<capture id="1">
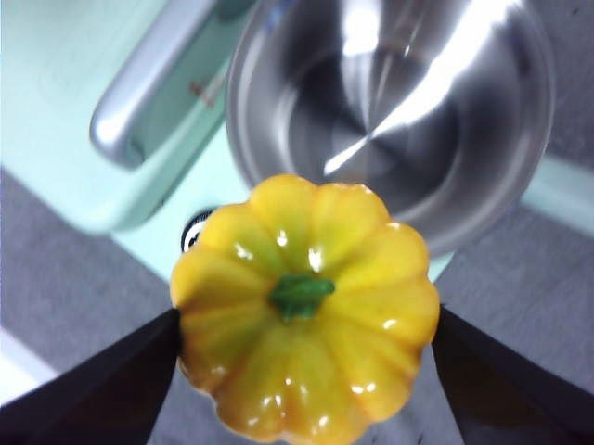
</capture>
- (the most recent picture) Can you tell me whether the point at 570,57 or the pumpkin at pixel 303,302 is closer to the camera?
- The pumpkin at pixel 303,302.
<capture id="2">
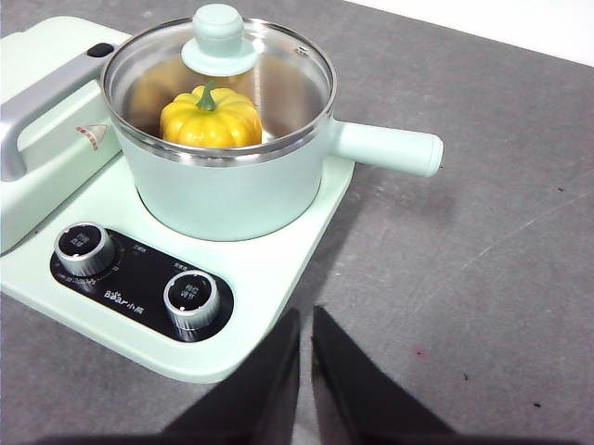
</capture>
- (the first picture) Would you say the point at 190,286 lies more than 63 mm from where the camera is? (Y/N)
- Y.
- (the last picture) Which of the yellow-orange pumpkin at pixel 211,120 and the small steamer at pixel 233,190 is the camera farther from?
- The yellow-orange pumpkin.
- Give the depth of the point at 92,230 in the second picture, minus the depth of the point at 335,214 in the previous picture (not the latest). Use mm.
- 172 mm.
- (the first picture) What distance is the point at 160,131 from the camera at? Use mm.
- Approximately 261 mm.
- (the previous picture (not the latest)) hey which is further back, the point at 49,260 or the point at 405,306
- The point at 49,260.
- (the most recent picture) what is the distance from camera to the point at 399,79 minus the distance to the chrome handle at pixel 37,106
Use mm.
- Approximately 276 mm.
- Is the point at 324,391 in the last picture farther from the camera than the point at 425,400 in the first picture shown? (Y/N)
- N.
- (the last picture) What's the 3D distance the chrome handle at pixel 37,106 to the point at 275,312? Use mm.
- Approximately 215 mm.
